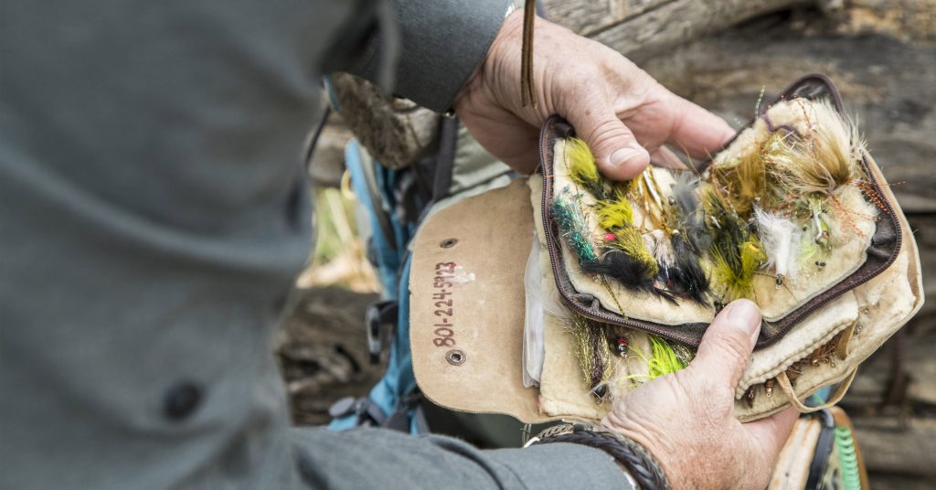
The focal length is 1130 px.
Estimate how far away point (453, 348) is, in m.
0.732
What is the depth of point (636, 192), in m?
0.757
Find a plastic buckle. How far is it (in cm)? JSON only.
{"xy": [377, 326], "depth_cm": 86.0}
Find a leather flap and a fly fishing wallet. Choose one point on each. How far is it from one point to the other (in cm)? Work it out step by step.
Leather flap: at (473, 304), depth ≈ 74.9 cm
Fly fishing wallet: at (664, 270), depth ≈ 72.4 cm
Gap in the image plane ≈ 12.4 cm
Depth gap = 74.9 − 72.4 = 2.5 cm
Total distance = √(gap in the image plane² + depth gap²) = √(12.4² + 2.5²) = 12.6 cm
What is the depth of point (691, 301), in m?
0.721
